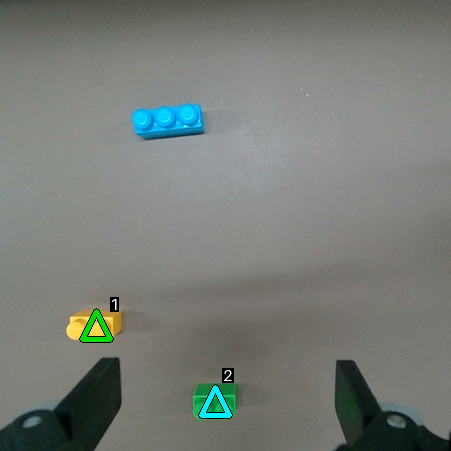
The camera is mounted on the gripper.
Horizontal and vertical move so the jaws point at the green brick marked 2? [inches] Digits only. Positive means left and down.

[+1.8, +8.7]

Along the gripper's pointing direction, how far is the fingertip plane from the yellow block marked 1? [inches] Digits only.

13.3

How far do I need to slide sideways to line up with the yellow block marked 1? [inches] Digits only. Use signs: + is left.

+8.3

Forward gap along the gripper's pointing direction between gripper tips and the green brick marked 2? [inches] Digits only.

13.8

